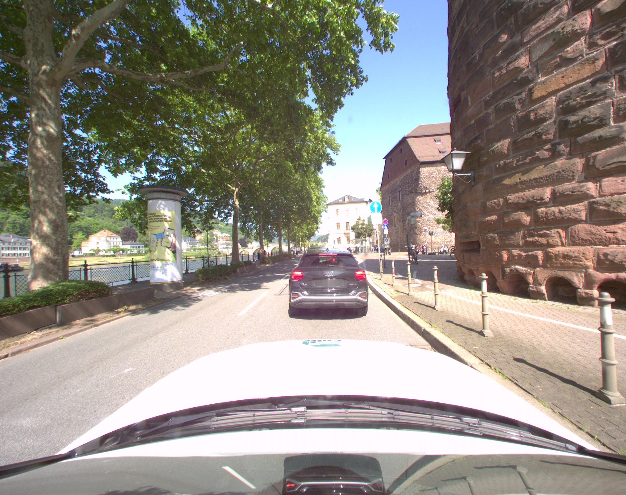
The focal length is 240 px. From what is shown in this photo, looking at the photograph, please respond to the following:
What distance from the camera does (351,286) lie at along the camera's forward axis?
5.11 metres

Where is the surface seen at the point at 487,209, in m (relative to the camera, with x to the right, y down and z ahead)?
(4.43, -0.95, 6.00)

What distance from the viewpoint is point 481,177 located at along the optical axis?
6.18 meters

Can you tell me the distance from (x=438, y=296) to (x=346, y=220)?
63.4 meters

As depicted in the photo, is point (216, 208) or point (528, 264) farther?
point (216, 208)

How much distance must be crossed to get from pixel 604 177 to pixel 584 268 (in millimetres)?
1643

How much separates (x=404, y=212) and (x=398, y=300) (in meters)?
41.7

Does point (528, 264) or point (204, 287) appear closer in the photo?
point (528, 264)

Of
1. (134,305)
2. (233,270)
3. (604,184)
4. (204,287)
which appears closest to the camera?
(604,184)

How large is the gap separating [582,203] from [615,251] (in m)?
0.96

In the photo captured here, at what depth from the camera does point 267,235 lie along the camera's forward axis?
148ft

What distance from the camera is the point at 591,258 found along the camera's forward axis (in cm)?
434

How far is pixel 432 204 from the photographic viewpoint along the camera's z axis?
3778cm

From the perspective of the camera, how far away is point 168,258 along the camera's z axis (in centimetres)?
1019

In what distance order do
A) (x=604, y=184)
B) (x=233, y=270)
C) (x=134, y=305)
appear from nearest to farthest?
1. (x=604, y=184)
2. (x=134, y=305)
3. (x=233, y=270)

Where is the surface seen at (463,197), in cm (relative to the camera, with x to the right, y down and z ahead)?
(443, -146, 700)

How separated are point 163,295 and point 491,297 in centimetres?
1030

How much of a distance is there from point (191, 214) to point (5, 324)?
17.8 meters

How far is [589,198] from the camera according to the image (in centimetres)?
434

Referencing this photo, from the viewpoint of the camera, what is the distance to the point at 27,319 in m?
4.88

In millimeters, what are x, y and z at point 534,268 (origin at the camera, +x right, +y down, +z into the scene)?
(4776, 447, 5072)

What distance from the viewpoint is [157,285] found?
393 inches

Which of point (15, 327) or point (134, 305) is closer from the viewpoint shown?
point (15, 327)
